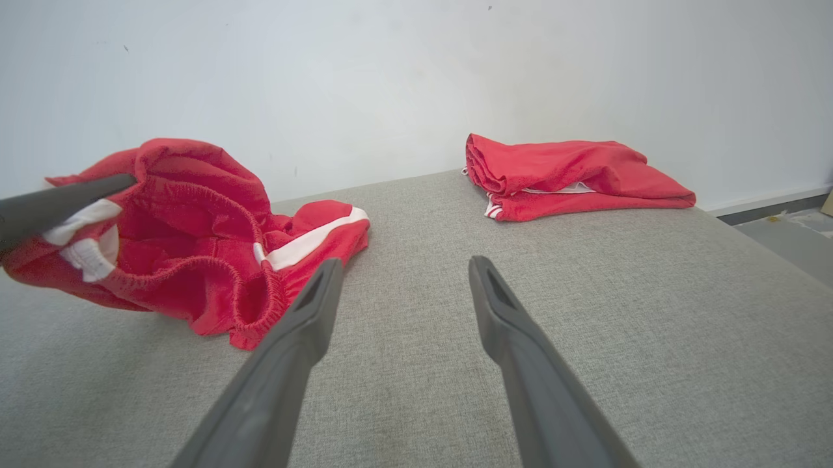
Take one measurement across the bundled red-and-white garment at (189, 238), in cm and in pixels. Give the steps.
Physical size ≈ 12.8 cm
Opposite edges: (166, 314), (217, 147)
Size in the image = √((217 − 166)² + (314 − 147)²) = 175 px
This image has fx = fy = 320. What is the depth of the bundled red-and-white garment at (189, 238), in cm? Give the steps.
Depth = focal length × physical size ÷ size in the image = 320 × 12.8 ÷ 175 = 23.4 cm
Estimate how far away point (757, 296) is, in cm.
20.6
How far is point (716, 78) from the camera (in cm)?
57.5
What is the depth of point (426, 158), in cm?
60.3
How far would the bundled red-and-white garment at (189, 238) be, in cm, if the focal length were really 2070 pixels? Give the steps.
Depth = focal length × physical size ÷ size in the image = 2070 × 12.8 ÷ 175 = 151.4 cm
